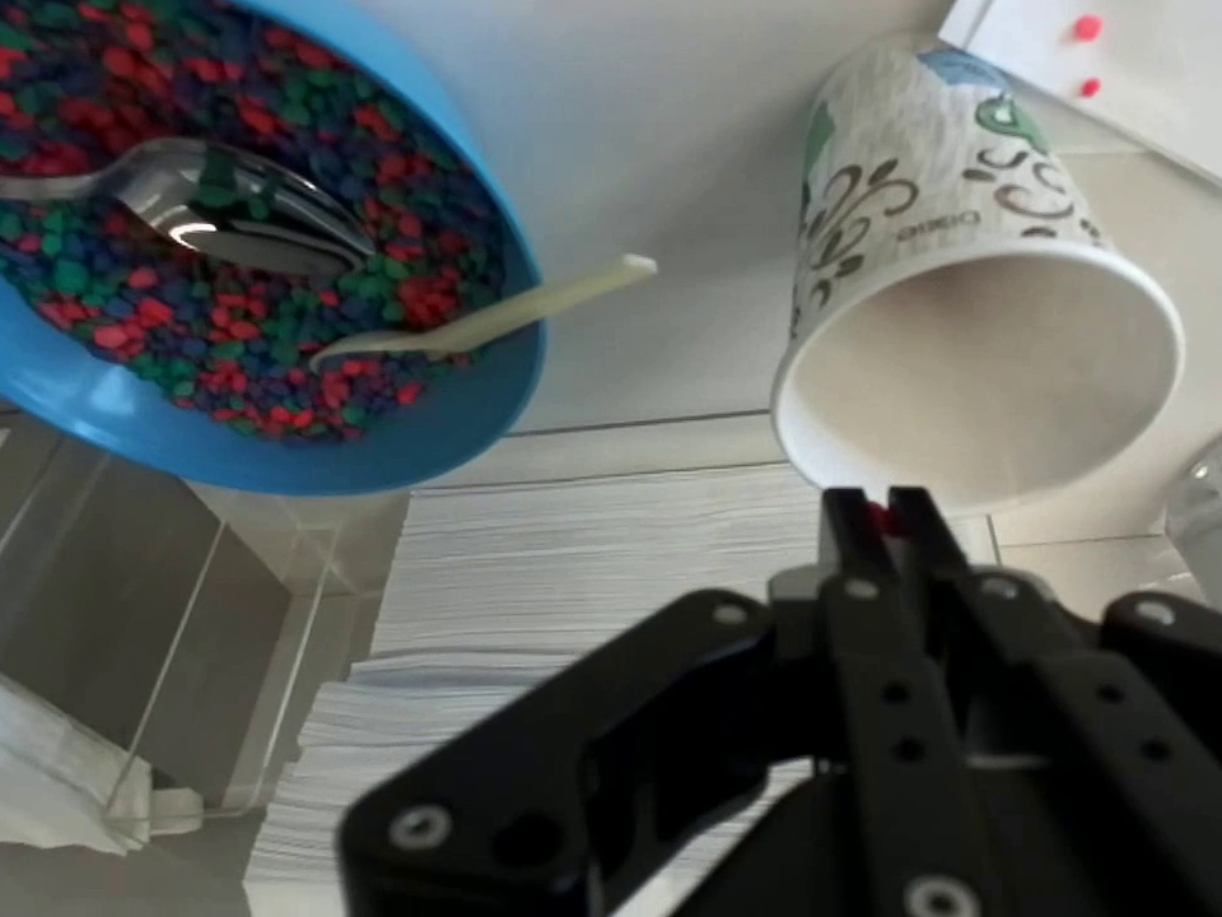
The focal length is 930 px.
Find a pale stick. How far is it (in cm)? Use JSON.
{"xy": [544, 305], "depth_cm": 23.3}
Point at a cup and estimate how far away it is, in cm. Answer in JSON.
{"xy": [952, 192], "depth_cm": 19.6}
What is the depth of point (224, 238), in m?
0.259
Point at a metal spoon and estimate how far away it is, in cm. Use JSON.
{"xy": [227, 212], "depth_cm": 25.6}
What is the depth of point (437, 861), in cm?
8.0
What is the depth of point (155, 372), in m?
0.295
